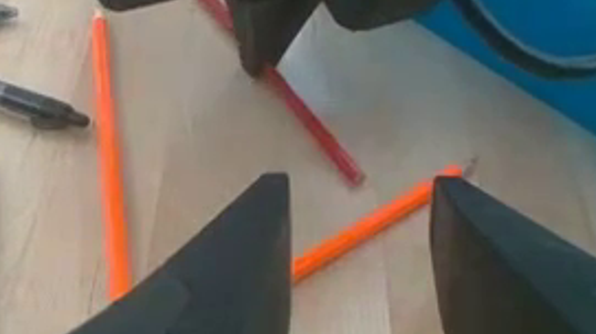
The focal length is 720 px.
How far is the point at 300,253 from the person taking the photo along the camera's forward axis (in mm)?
292

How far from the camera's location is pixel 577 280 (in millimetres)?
74

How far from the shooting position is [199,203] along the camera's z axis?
30.1 centimetres

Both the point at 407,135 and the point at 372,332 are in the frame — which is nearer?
the point at 372,332

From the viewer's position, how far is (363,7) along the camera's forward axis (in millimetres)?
257

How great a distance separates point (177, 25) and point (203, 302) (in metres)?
0.323

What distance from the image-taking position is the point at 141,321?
0.063 m

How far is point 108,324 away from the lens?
6.3cm

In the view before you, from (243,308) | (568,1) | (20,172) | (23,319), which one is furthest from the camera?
(568,1)

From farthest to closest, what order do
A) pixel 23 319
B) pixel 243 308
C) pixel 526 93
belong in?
pixel 526 93
pixel 23 319
pixel 243 308

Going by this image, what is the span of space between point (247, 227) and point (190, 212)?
0.215 m

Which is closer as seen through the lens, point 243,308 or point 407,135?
point 243,308

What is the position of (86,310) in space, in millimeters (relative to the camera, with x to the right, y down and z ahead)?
(-77, 52, 263)

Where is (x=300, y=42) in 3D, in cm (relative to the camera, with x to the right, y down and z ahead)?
(0.1, -6.6, 37.7)

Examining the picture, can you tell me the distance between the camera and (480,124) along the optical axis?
355 millimetres

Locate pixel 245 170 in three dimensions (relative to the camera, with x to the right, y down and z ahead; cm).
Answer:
(-2.3, 0.1, 31.6)

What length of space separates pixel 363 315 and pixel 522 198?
0.330ft

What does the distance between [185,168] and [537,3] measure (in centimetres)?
18.2

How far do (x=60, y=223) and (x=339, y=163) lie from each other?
122 mm

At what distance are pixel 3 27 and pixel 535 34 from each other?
265 millimetres

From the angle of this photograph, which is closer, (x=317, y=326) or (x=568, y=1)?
(x=317, y=326)

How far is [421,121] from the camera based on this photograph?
0.351m

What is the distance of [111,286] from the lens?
270 mm
